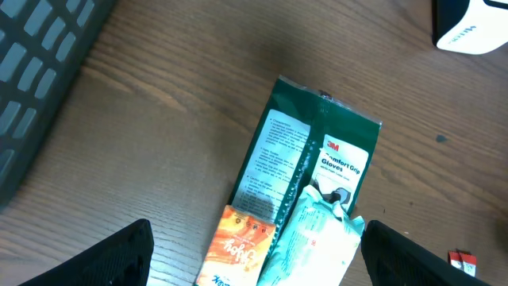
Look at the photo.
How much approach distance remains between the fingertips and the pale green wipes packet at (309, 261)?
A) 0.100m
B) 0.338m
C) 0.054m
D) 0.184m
A
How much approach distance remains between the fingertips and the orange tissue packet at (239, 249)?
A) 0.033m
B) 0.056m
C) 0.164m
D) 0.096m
D
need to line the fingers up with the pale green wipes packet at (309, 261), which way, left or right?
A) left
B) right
B
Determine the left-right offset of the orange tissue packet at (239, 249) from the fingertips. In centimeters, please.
left 1.4cm
